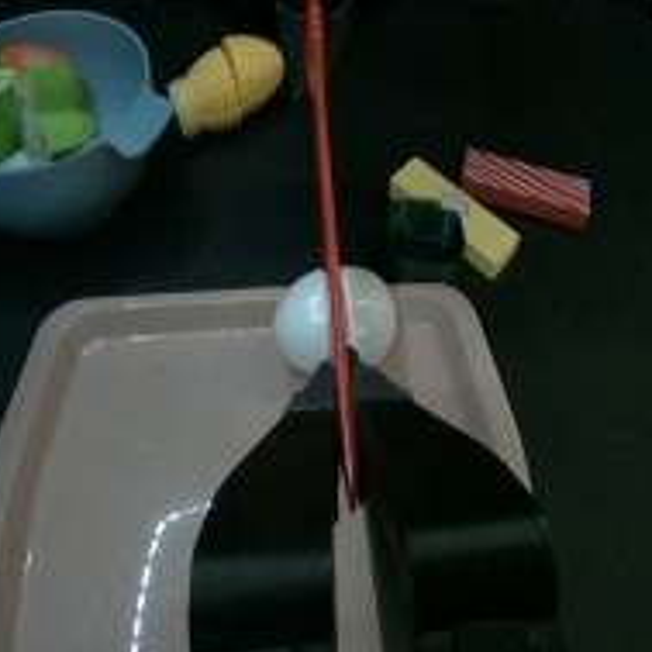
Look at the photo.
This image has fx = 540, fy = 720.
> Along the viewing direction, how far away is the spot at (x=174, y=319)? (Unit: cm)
~28.4 centimetres
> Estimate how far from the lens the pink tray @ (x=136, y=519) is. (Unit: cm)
~23.8 centimetres
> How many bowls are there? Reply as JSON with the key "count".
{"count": 1}
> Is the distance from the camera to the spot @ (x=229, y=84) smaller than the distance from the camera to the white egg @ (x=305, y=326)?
Nope
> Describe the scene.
A black gripper holds a long, thin red object over a pale pink tray, with a white, egg-like object at the tray's far edge. Beyond the tray are a blue bowl with green and orange pieces in it, a toy corn cob, and some small blocks, including a yellow one and a red one with white stripes. Everything rests on a dark surface.
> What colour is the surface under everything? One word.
Black
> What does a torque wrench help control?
How tightly a bolt is turned
